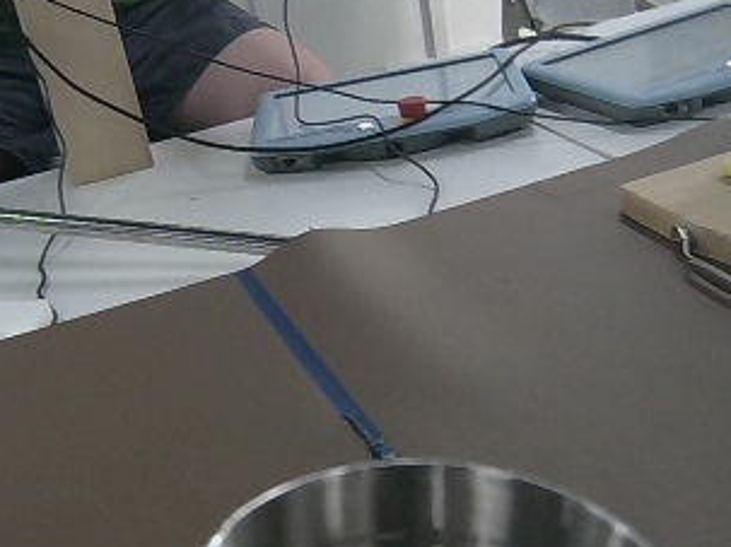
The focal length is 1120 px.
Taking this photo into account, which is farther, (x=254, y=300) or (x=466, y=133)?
(x=466, y=133)

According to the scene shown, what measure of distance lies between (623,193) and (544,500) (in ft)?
1.493

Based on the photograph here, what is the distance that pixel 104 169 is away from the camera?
1.235 meters

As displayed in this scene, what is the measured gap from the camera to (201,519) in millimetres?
451

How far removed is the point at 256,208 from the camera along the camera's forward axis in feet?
3.537

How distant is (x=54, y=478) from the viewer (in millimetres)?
497

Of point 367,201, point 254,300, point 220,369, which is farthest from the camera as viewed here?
point 367,201

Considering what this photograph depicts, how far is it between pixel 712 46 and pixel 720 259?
69.2 centimetres

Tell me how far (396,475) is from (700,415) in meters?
0.271

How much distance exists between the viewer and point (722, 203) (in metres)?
0.611

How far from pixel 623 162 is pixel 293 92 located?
63.2cm

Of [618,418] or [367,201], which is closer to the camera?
[618,418]

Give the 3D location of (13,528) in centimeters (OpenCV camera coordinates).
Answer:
(-14.9, 10.8, 46.6)

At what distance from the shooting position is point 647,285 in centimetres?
57.6

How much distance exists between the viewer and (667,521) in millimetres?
404

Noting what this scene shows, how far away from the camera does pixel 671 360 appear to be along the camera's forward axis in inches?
19.94

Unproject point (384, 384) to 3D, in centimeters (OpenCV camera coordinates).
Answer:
(0.9, 5.2, 52.7)

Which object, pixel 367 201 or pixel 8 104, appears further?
pixel 8 104

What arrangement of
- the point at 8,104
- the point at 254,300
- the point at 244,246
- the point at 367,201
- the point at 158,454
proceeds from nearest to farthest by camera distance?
the point at 158,454 < the point at 254,300 < the point at 244,246 < the point at 367,201 < the point at 8,104

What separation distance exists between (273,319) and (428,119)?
1.870 ft

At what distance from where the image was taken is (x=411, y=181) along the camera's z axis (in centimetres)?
107.1

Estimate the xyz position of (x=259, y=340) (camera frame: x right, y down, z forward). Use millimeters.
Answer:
(-56, 36, 589)

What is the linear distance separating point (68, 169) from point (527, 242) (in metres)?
0.753
